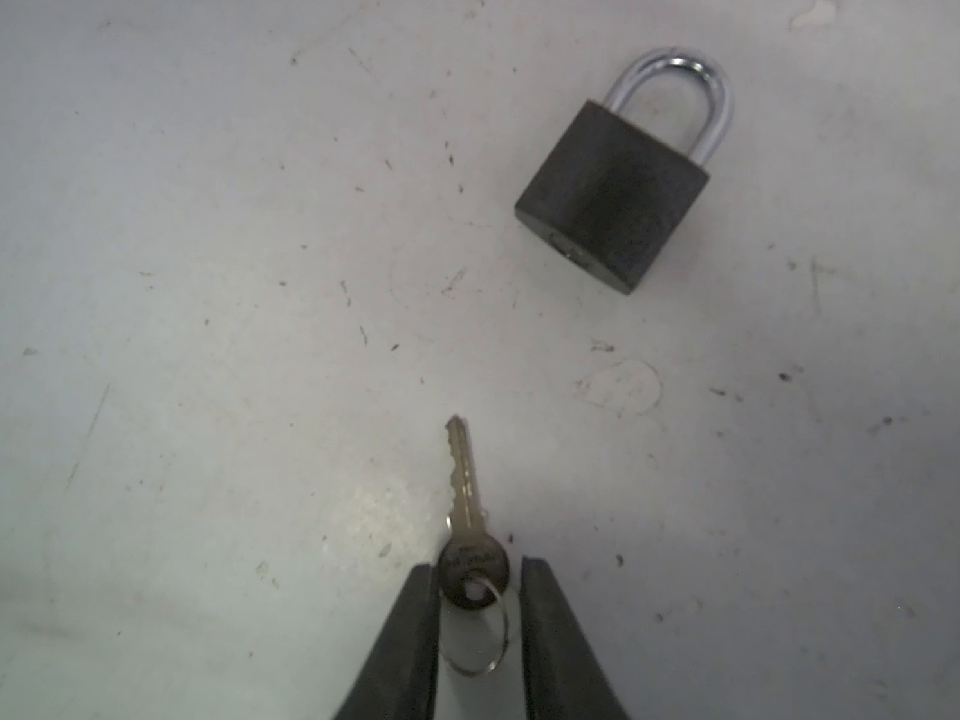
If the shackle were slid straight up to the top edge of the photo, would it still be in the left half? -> no
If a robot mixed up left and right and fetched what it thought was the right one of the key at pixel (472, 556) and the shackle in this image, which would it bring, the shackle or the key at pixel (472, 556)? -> the key
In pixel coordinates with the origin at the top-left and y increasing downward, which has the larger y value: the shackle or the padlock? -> the padlock
